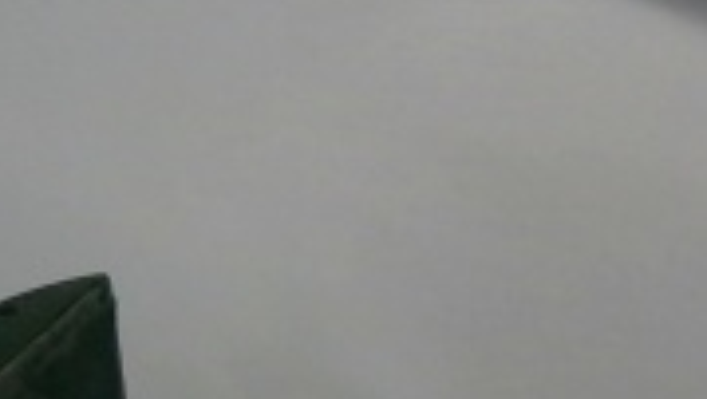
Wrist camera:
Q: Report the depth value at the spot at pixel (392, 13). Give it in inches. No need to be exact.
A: 10 in
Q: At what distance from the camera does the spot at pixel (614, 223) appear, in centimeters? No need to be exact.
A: 19 cm
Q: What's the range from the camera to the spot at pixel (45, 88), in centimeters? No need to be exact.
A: 24 cm
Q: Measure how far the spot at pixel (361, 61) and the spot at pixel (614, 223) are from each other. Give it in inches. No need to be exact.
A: 3 in
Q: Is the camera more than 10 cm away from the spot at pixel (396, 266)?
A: yes
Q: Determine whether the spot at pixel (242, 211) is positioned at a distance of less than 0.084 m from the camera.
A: no
